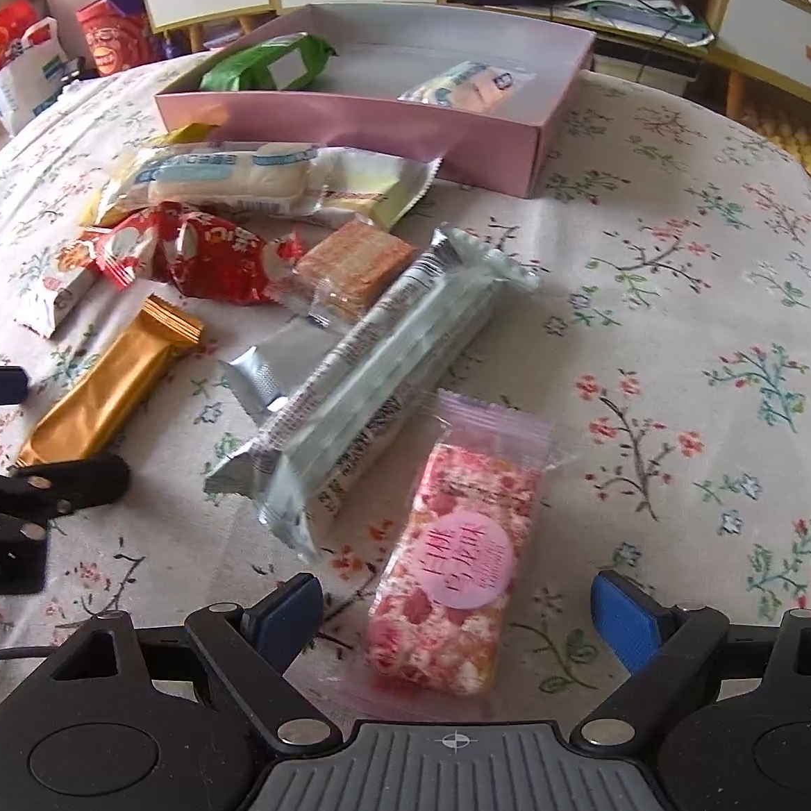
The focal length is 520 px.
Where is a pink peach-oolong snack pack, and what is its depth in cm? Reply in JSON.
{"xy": [435, 620], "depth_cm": 13.2}
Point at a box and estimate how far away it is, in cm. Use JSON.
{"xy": [389, 46], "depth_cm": 33.8}
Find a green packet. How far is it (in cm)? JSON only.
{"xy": [285, 62], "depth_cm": 26.1}
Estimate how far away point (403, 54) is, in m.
0.33
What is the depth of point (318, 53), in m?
0.28
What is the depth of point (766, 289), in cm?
22.4
